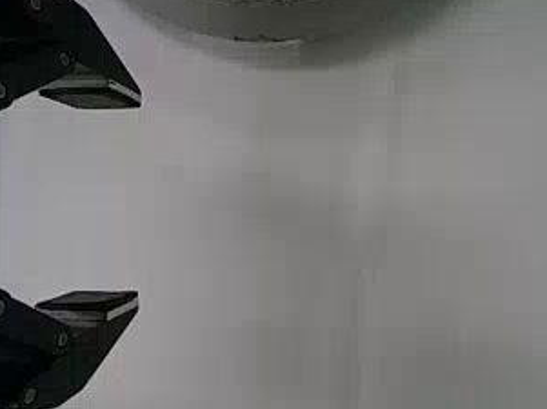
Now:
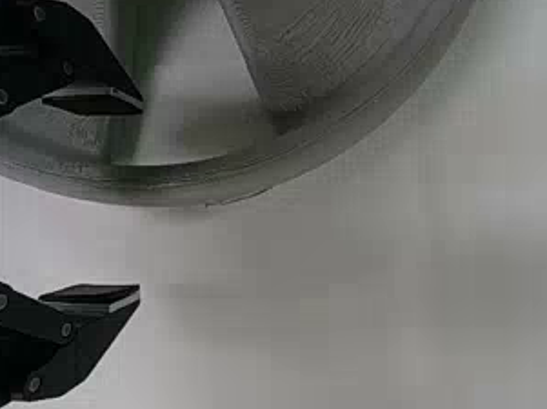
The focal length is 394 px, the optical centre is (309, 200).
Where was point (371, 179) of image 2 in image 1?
[358, 67]
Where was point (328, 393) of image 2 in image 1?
[286, 217]
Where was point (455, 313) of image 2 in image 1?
[398, 180]
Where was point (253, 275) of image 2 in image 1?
[253, 115]
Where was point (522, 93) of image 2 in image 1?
[485, 34]
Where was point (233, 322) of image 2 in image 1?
[228, 147]
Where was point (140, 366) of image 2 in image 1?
[149, 163]
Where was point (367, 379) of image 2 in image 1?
[320, 213]
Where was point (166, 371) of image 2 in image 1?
[167, 172]
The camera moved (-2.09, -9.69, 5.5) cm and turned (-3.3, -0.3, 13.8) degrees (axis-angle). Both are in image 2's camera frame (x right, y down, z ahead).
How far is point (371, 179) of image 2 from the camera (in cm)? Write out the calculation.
Match in image 1: (358, 67)
Lens distortion: small
Corrected for the turn = (358, 67) rotated by (3.3, 0.3, -13.8) degrees = (325, 33)
Disparity in y = 33 - 179 = -146 px
Pixels from centre = 33 - 200 = -167 px
Depth = (focal length * move down - pixels from centre * move ahead) / disparity = (394 * (-9.69) - (-167) * 5.5) / (-146) = (-3817.86 - (-918.5)) / (-146) = -2899.36 / (-146) = 19.9 cm
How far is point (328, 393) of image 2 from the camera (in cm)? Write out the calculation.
Match in image 1: (286, 217)
Lens distortion: small
Corrected for the turn = (286, 217) rotated by (3.3, 0.3, -13.8) degrees = (290, 199)
Disparity in y = 199 - 393 = -194 px
Pixels from centre = 199 - 200 = -1 px
Depth = (focal length * move down - pixels from centre * move ahead) / disparity = (394 * (-9.69) - (-1) * 5.5) / (-194) = (-3817.86 - (-5.5)) / (-194) = -3812.36 / (-194) = 19.7 cm
